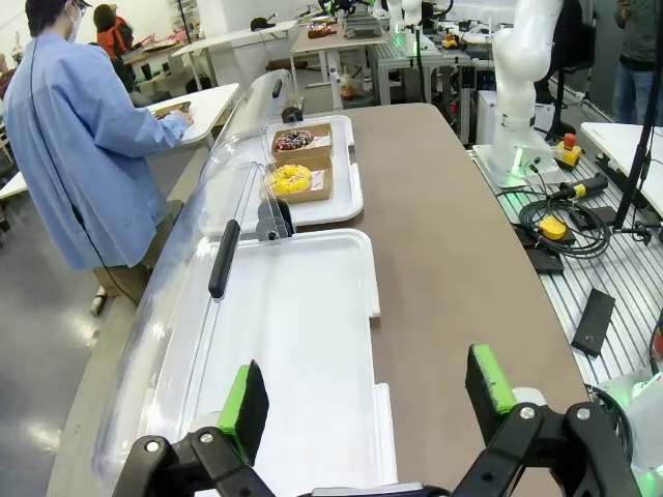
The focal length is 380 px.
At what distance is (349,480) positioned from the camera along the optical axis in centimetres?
33.8

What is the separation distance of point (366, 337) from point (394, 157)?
1.589 ft

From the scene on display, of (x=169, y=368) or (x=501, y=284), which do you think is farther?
(x=501, y=284)

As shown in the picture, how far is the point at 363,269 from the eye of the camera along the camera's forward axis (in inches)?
21.24

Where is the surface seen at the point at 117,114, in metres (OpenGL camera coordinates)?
(-0.447, 0.291, -0.661)

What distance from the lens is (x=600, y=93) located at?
9.358ft

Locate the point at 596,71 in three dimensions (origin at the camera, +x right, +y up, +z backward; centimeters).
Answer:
(269.1, 184.0, -279.9)

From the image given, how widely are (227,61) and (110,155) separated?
11.952ft

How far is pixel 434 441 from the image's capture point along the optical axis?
0.37 meters

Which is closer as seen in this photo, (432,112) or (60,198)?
(60,198)

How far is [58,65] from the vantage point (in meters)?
0.55

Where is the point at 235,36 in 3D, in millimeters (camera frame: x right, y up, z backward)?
(-979, 2230, -3338)

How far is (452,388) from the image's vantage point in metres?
0.41

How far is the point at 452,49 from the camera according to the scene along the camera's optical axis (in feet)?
6.94

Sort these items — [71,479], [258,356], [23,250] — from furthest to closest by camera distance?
1. [23,250]
2. [71,479]
3. [258,356]

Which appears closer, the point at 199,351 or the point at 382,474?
the point at 199,351

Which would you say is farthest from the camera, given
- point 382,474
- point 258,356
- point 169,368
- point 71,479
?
point 71,479

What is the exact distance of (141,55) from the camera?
377.6 cm

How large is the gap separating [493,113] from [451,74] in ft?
2.24

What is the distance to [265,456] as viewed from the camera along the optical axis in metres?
0.37

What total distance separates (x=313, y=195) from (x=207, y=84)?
406.3 centimetres

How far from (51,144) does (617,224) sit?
3.994 ft

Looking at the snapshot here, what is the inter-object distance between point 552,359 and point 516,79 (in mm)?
678
